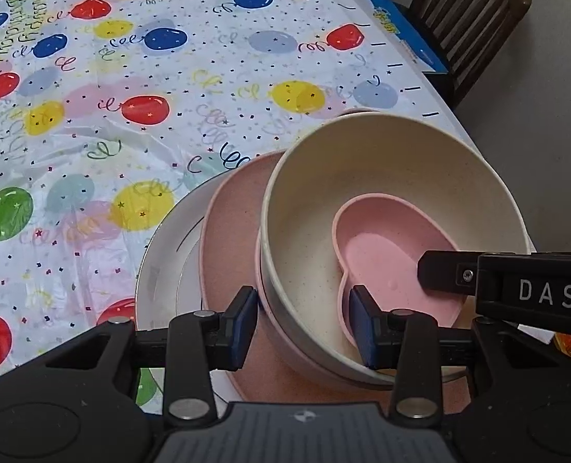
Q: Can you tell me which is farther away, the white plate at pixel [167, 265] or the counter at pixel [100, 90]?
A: the counter
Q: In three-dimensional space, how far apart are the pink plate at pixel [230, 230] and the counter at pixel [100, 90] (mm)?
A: 201 millimeters
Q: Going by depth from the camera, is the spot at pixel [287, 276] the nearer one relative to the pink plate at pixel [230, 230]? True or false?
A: true
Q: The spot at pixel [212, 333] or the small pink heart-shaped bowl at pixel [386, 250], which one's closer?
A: the spot at pixel [212, 333]
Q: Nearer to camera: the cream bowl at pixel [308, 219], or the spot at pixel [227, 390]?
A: the cream bowl at pixel [308, 219]
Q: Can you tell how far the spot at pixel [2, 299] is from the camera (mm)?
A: 222 millimeters
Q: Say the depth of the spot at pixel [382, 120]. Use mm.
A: 145 millimeters
